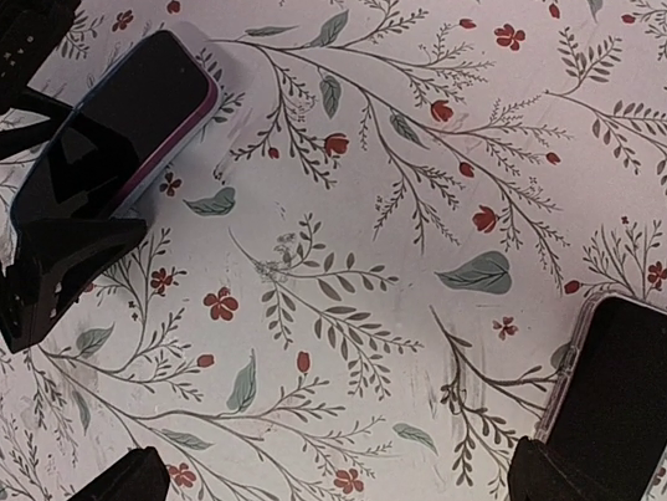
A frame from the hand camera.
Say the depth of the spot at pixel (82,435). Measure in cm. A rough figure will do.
20 cm or so.
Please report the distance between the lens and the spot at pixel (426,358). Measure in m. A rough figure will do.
It's 0.18 m away.
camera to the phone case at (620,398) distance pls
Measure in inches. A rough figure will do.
I'd say 6 in.
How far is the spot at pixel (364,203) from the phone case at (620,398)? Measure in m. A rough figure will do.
0.15 m
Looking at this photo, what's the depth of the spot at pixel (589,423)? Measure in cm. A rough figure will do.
Approximately 16 cm.
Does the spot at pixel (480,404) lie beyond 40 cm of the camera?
No.
